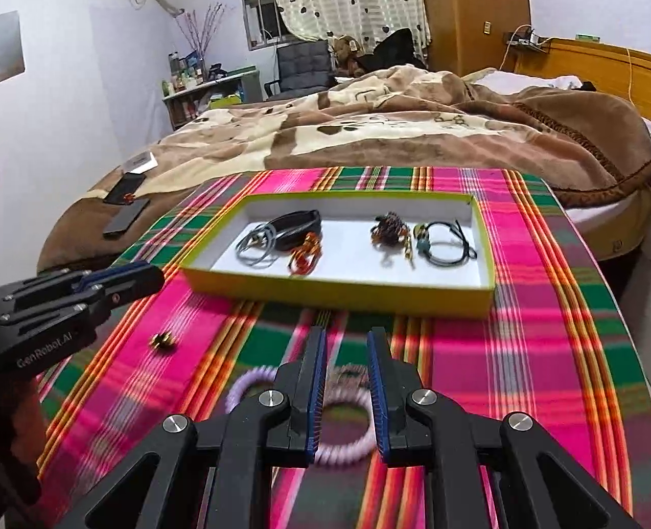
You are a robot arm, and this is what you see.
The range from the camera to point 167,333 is 0.248m.
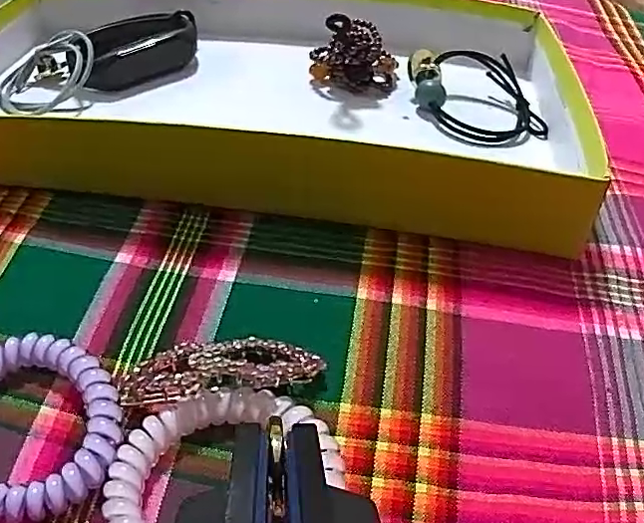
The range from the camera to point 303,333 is 0.170m.
